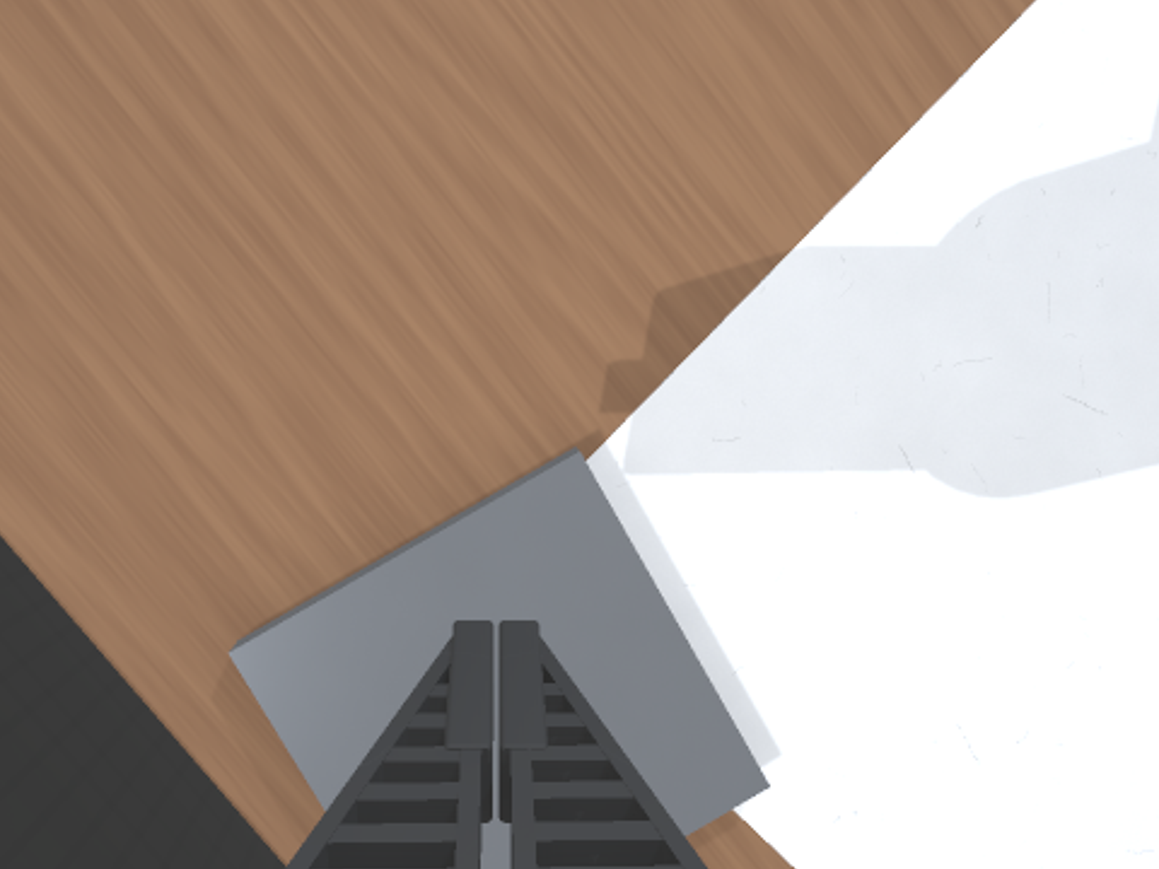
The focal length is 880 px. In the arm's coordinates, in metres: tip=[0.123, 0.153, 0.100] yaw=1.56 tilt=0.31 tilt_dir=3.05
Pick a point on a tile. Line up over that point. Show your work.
Tile: pixel (496, 573)
Where the gripper would land: (490, 572)
Error right in the picture: about 0.002 m
Error up in the picture: about -0.001 m
Picture right, in the arm's axes = (cos(yaw), sin(yaw)) = (cos(1.56), sin(1.56)) = (0.011, 1.000)
Picture up, in the arm's axes = (-sin(yaw), cos(yaw)) = (-1.000, 0.011)
Move = error right * picture right + error up * picture up = 0.002 * (0.011, 1.000) + (-0.001) * (-1.000, 0.011) = (0.001, 0.002) m
New position = tip + move = (0.123, 0.153) + (0.001, 0.002) = (0.124, 0.155) m
Distance to move = sqrt(0.001^2 + 0.002^2) = 0.002 m
Lined up before moving (within 0.02 m)? 0.002 < 0.02, so yes
